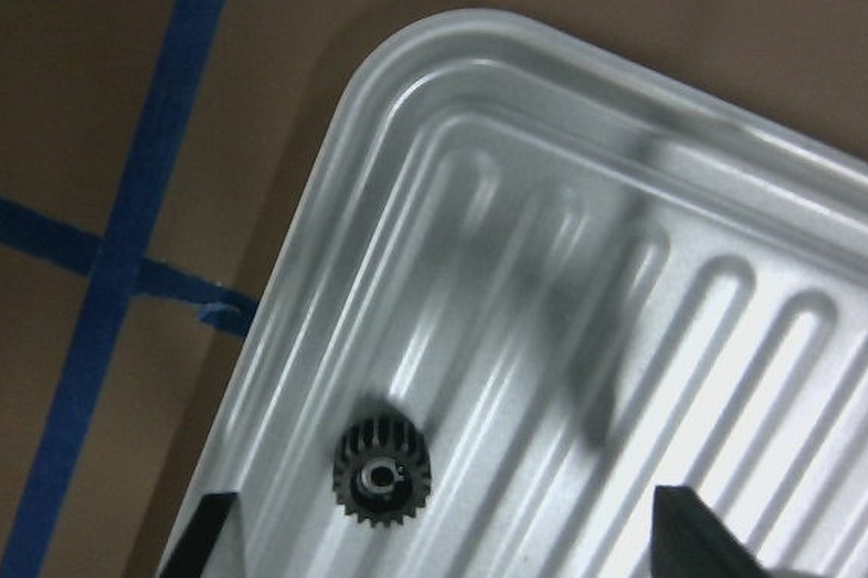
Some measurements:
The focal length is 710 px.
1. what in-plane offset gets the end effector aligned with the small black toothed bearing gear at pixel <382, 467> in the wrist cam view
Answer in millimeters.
14 mm left / 14 mm up
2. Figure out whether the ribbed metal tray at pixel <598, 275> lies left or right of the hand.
right
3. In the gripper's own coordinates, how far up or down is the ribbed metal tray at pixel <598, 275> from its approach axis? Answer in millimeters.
54 mm up
